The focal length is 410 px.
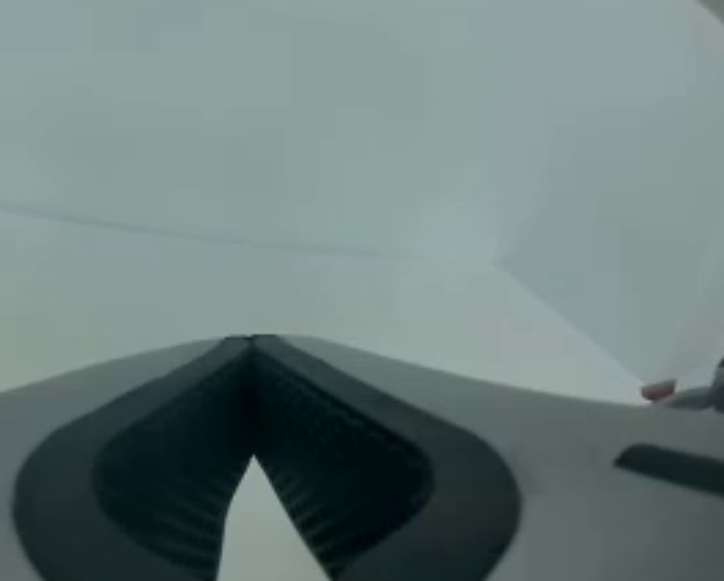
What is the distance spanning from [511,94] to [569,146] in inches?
6.54

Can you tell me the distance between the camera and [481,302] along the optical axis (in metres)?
0.572

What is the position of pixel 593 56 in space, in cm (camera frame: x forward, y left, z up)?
(57.3, -38.8, 33.1)

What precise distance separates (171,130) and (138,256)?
0.145 meters

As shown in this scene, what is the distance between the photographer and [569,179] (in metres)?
0.684

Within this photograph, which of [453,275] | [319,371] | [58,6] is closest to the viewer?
[319,371]

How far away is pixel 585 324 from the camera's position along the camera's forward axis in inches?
37.63

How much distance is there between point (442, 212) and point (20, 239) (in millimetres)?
540

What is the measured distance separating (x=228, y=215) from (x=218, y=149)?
0.087 m

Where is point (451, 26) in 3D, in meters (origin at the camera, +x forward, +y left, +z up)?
(0.453, -0.128, 0.315)

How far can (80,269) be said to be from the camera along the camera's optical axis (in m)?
0.345

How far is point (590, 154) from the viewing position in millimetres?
678

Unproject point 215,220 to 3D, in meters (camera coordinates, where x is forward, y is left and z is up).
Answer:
(0.480, 0.176, 0.079)

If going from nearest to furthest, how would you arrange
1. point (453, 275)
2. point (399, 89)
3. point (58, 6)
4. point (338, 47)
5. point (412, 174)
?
point (58, 6)
point (338, 47)
point (399, 89)
point (412, 174)
point (453, 275)

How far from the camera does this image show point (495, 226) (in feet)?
2.181

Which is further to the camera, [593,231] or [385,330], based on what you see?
[593,231]

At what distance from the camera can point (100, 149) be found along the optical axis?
376mm

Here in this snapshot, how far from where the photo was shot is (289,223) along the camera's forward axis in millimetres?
520

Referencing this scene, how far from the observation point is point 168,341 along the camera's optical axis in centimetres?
32.6

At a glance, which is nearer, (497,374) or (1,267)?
(1,267)

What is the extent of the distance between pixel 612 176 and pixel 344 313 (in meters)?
0.598

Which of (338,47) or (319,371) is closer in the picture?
(319,371)

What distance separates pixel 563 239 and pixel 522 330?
0.303 metres
